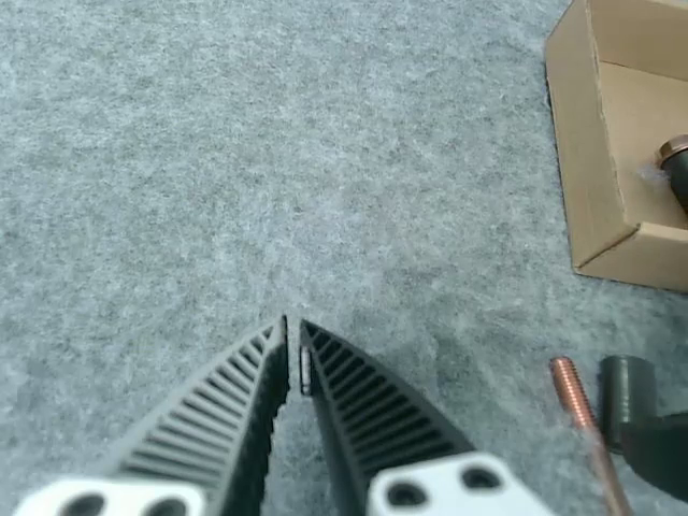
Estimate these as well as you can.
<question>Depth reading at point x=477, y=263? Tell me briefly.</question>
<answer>That's 0.206 m.</answer>
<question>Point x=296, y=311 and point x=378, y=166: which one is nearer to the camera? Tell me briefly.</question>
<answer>Point x=296, y=311 is closer to the camera.</answer>
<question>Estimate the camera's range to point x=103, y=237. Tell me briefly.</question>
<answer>Approximately 0.185 m.</answer>
